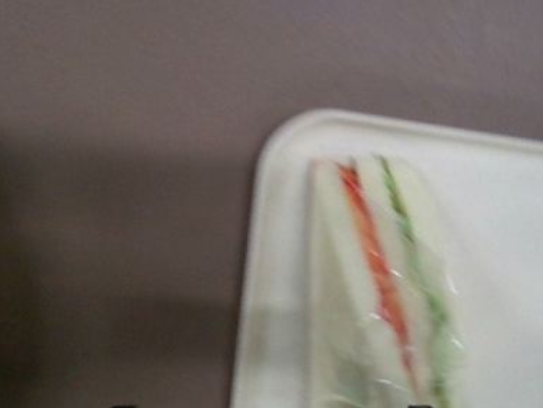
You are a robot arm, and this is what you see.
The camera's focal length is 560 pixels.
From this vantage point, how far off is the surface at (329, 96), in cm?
26.9 cm
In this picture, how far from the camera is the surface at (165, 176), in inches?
11.0 in
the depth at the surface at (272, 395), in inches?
11.7 in
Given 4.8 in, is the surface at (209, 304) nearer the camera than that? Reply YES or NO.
NO
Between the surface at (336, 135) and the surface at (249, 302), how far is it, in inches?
3.8 in
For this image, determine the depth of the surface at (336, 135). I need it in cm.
27.1 cm
